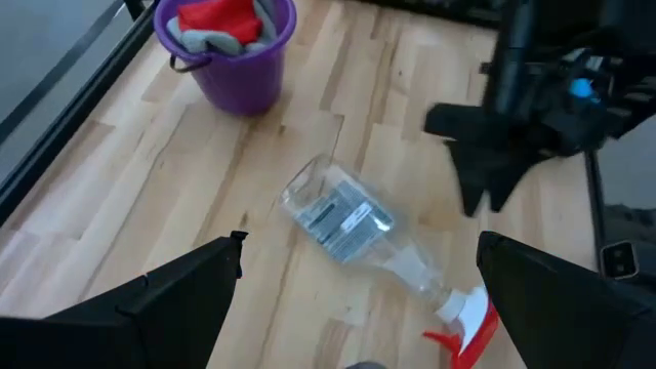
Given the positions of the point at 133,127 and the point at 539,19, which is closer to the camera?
the point at 539,19

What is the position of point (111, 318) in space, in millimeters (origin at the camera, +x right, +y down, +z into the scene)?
(-38, 22, 56)

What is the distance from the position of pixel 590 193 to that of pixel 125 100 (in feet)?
2.240

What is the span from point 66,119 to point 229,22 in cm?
27.1

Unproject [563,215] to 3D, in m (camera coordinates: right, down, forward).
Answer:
(0.312, 0.038, 0.441)

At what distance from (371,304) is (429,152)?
9.07 inches

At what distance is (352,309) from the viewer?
37.2 cm

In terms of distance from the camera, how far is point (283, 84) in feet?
1.700

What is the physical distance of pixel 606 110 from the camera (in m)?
0.255

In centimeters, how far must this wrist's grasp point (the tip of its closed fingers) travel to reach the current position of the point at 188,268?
5.4

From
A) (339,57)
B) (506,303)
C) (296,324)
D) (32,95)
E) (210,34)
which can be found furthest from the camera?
(32,95)

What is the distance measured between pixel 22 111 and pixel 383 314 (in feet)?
5.938

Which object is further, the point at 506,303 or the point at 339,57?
the point at 339,57

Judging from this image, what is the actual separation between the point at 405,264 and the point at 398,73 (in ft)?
1.041

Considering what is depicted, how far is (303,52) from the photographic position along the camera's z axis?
553mm

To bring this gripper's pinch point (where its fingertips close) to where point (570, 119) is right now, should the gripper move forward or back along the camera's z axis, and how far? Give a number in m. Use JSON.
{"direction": "forward", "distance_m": 0.158}

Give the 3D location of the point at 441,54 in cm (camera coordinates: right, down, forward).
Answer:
(19.1, -23.0, 57.1)

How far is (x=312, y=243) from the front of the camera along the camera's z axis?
0.404m

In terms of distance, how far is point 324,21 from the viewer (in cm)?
59.2

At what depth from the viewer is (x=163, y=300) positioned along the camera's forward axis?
0.216 feet

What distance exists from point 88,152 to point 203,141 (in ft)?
0.499

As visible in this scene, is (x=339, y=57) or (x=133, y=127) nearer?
(x=133, y=127)

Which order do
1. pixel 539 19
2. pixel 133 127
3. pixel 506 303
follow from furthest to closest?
pixel 133 127 > pixel 539 19 > pixel 506 303

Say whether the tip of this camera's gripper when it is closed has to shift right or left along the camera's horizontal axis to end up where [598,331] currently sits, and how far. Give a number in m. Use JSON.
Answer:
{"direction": "right", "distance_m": 0.042}

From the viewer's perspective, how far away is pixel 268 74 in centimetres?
41.0

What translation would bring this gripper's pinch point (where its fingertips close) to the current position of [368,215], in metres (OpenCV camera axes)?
(0.033, 0.013, 0.275)

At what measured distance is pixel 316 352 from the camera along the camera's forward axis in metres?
0.349
